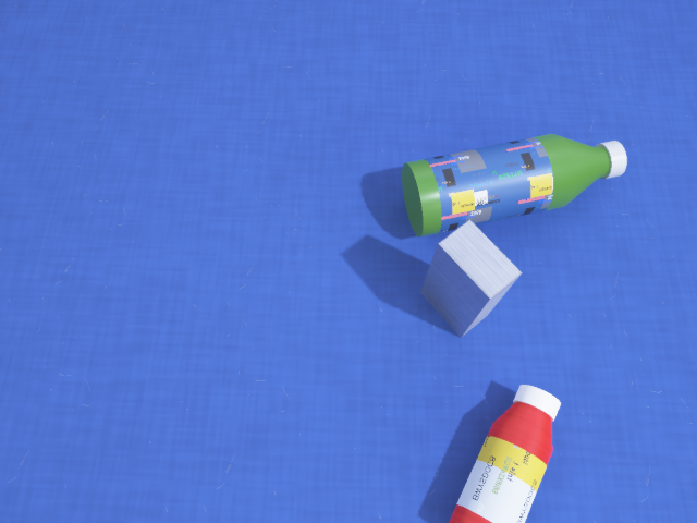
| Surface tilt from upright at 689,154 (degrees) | 90° |
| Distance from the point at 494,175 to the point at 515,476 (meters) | 0.216 m |
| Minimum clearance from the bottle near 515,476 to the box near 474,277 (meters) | 0.055 m |
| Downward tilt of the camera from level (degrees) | 68° |
